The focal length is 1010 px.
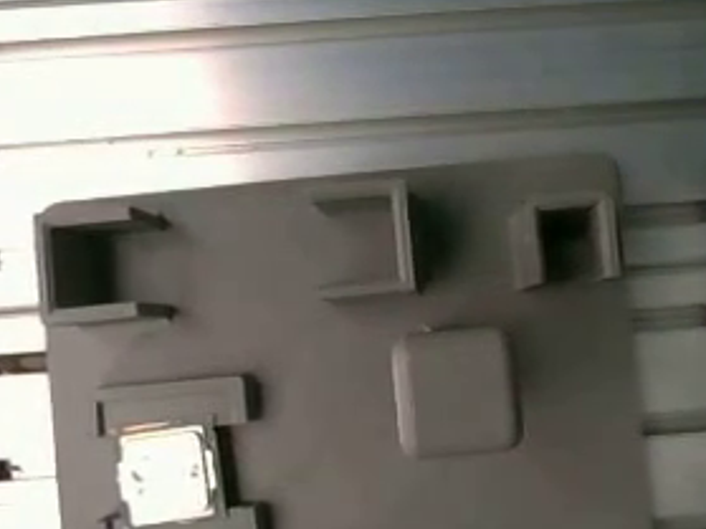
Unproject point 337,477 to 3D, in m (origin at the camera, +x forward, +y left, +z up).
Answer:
(0.374, 0.005, -0.079)

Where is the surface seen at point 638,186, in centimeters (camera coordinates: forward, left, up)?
(37.6, -11.0, 3.0)

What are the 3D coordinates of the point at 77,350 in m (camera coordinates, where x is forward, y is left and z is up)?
(0.387, 0.102, -0.032)

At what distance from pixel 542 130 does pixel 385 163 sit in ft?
0.202

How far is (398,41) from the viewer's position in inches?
15.29

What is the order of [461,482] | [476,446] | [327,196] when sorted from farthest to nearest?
[461,482]
[327,196]
[476,446]

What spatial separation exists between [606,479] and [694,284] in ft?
0.266

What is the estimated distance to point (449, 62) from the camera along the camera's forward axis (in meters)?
0.386

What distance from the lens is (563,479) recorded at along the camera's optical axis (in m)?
0.366

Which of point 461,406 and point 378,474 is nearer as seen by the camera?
point 461,406

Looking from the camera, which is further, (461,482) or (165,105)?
(165,105)

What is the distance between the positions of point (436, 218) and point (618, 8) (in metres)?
0.109

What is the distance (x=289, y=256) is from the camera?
14.95 inches

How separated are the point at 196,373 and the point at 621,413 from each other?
0.522 feet

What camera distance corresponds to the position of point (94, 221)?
0.354 meters

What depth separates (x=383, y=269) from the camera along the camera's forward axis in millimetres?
376

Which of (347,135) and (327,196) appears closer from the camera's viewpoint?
(327,196)

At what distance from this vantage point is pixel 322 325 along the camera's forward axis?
0.377 metres

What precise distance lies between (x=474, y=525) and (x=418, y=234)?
110 mm

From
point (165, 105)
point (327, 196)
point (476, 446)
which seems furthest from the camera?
point (165, 105)

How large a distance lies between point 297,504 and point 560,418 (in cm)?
10.3

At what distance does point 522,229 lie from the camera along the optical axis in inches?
13.53

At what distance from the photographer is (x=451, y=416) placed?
23.4 cm
